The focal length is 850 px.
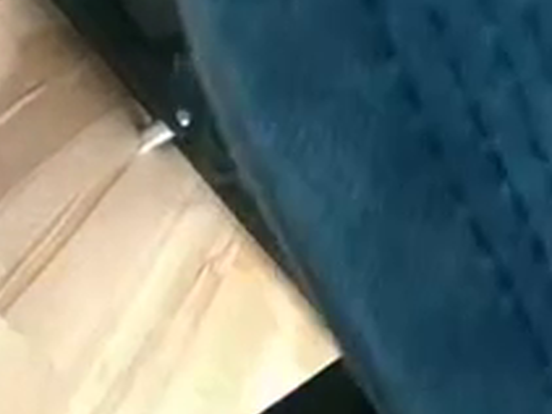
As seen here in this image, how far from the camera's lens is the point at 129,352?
0.412 m

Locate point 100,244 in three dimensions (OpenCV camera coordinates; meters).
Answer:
(-0.078, 0.018, 0.432)

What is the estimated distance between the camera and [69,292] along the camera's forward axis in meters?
0.403

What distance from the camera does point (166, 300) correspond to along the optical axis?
449mm

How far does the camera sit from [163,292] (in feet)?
1.478

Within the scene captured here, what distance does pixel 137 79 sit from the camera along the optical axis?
49.1cm

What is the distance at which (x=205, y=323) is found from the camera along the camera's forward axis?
1.521 feet

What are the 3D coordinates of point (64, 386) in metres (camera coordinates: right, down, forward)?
(-0.082, 0.073, 0.375)

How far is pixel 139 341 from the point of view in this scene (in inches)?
16.58

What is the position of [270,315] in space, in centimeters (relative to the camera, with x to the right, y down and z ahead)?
(-0.1, 6.3, 51.1)

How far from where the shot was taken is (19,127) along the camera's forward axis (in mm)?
427

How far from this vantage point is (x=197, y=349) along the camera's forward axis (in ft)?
1.474
